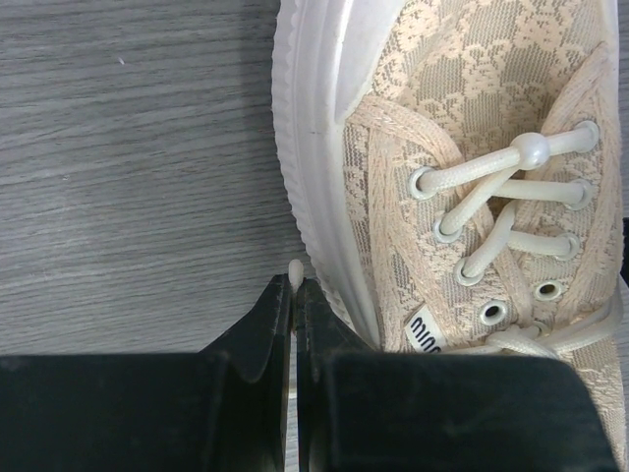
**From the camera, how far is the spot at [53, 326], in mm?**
I'd estimate 153 mm.

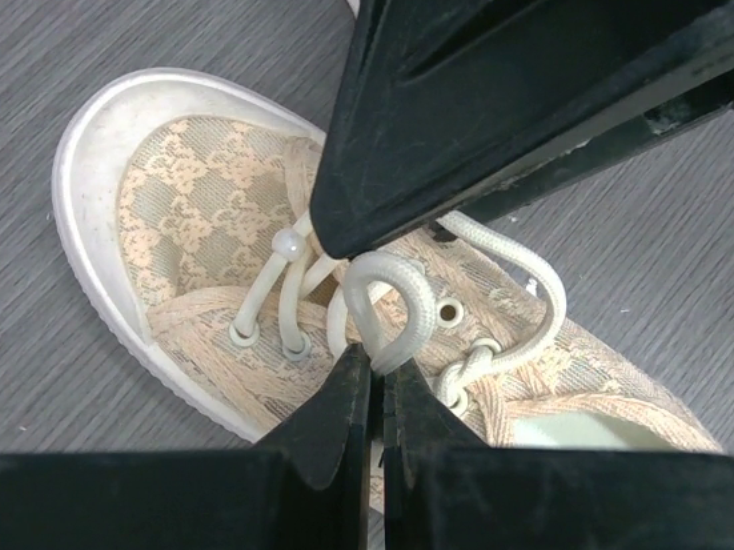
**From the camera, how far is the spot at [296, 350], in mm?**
I'd estimate 161 mm.

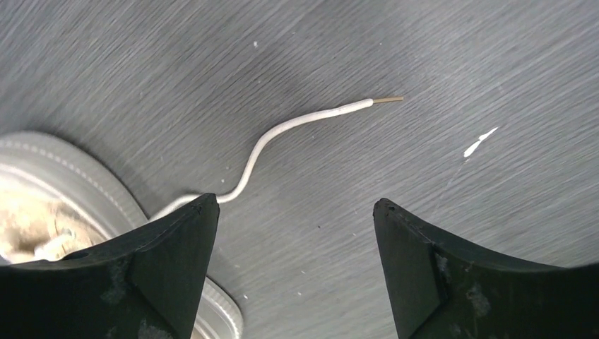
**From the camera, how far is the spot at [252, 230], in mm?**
I'd estimate 251 mm.

